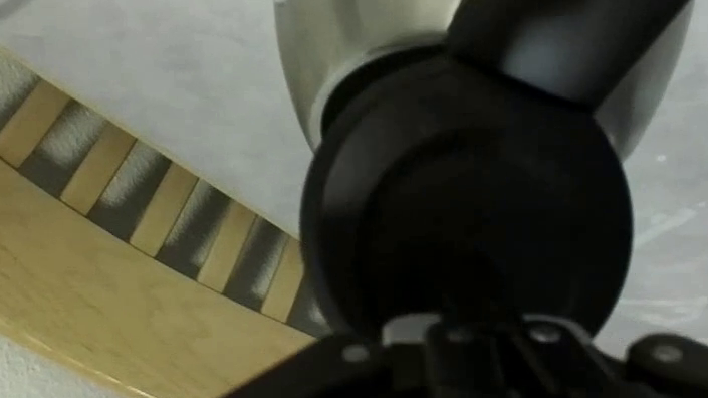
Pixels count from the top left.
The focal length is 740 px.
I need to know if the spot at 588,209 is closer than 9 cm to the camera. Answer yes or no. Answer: No
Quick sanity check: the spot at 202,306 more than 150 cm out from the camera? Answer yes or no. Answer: No
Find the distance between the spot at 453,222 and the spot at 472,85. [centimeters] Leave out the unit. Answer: 3.2
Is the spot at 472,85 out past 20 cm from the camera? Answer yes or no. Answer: No
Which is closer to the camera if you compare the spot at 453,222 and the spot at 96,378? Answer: spot at 453,222
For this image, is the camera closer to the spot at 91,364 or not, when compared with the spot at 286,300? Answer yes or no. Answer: Yes
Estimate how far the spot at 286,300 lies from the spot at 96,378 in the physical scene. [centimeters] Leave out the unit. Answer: 17.5
